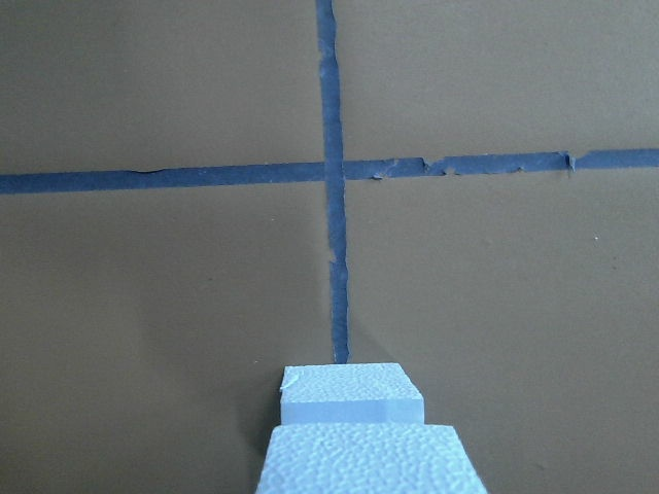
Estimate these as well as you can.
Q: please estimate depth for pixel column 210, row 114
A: 24.4cm.
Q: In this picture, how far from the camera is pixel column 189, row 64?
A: 24.3cm.
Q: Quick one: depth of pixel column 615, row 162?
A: 25.8cm.
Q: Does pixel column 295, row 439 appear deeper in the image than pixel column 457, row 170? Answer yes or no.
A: No.
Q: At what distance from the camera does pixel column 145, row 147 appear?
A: 24.3cm.
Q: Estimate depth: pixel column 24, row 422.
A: 24.6cm.
